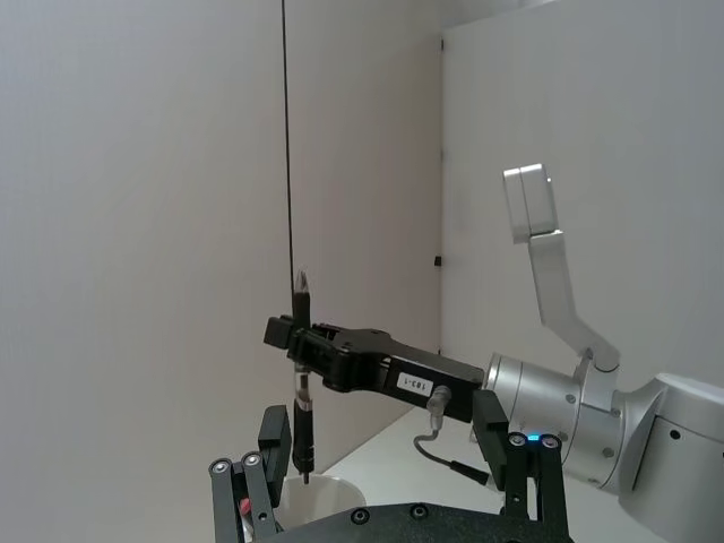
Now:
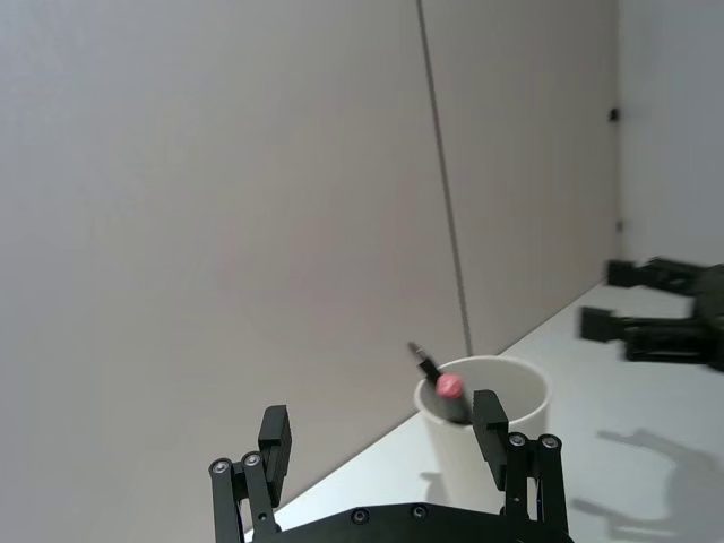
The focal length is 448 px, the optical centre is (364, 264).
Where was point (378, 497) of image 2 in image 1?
out of view
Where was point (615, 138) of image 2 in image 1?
[439, 280]
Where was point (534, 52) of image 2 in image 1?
[379, 203]
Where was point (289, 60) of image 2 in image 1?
[165, 182]
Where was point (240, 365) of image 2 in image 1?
[50, 483]
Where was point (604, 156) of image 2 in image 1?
[430, 292]
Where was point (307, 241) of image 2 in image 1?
[152, 349]
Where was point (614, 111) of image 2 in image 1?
[439, 258]
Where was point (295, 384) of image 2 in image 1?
[112, 503]
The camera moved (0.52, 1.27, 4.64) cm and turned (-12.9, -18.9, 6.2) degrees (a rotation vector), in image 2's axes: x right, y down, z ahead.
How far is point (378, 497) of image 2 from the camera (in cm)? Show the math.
In image 1: out of view, so can't triangulate
Depth by eye ~ 37.7 cm
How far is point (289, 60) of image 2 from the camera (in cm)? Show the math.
In image 1: (165, 182)
Lens distortion: small
Without the rotation = (165, 182) rotated by (12.9, 18.9, -6.2) degrees = (305, 98)
Shift in y = 98 - 60 = 38 px
Pixels from centre = 98 - 264 = -166 px
Depth = (focal length * move down - pixels from centre * move ahead) / shift = (448 * 1.27 - (-166) * 4.64) / 38 = (568.96 - (-770.24)) / 38 = 1339.2 / 38 = 35.2 cm
